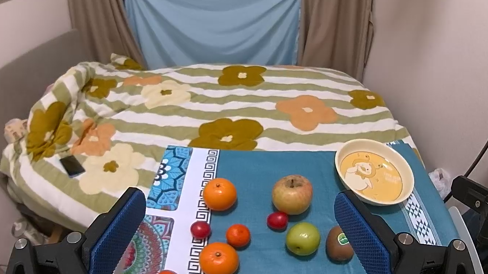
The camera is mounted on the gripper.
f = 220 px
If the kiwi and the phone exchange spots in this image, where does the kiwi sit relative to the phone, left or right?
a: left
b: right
a: left

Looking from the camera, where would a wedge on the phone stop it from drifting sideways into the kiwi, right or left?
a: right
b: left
a: right

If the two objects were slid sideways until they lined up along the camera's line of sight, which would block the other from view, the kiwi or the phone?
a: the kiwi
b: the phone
a: the kiwi

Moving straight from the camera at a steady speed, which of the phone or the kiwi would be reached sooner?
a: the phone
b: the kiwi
b: the kiwi

